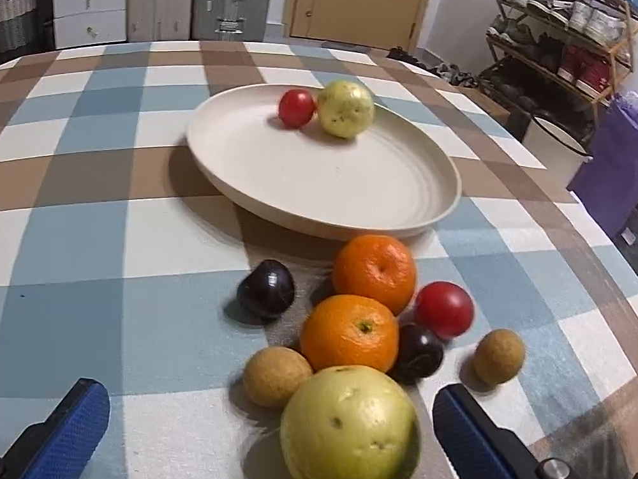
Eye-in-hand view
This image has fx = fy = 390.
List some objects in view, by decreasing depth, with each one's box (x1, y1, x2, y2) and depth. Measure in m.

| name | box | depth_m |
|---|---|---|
| white drawer cabinet | [54, 10, 126, 49] | 1.406 |
| red cherry tomato | [278, 89, 316, 128] | 0.296 |
| beige plate | [188, 85, 461, 239] | 0.281 |
| green round fruit | [316, 80, 375, 139] | 0.278 |
| red cherry tomato | [415, 282, 475, 340] | 0.174 |
| dark purple round fruit | [237, 259, 295, 319] | 0.172 |
| dark purple round fruit | [390, 323, 444, 384] | 0.159 |

